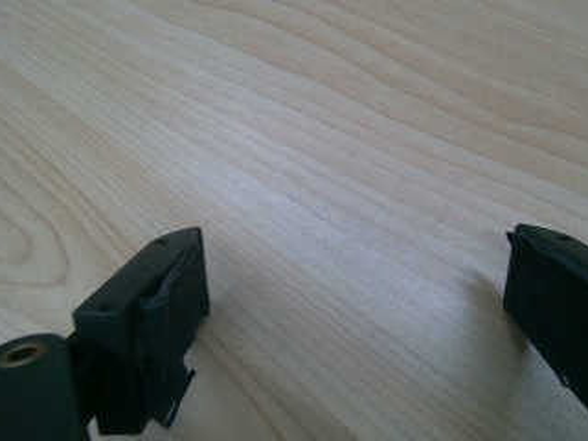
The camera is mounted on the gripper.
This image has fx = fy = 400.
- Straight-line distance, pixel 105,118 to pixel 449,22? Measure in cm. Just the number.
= 17.0
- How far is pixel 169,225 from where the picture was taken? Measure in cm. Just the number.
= 15.4
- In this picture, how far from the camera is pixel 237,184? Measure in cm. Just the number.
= 16.0
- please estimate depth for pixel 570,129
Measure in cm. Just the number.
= 16.1
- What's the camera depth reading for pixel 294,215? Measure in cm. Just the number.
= 15.2
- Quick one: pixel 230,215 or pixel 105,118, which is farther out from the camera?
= pixel 105,118
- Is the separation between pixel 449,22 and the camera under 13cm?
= No
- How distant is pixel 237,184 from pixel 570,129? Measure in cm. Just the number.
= 14.2
